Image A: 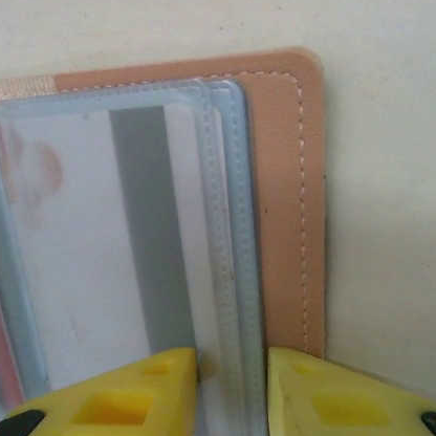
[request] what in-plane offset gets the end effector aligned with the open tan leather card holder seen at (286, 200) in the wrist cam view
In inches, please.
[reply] 0.4 in right, 1.6 in up.
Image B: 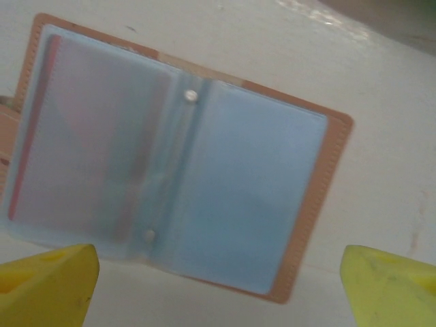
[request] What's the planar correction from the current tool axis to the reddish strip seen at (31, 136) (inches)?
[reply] 3.4 in left, 1.2 in up.
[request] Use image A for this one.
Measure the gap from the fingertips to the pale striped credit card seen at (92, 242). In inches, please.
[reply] 1.7 in.
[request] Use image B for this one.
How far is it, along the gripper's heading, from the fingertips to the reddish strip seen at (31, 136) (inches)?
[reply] 1.7 in.
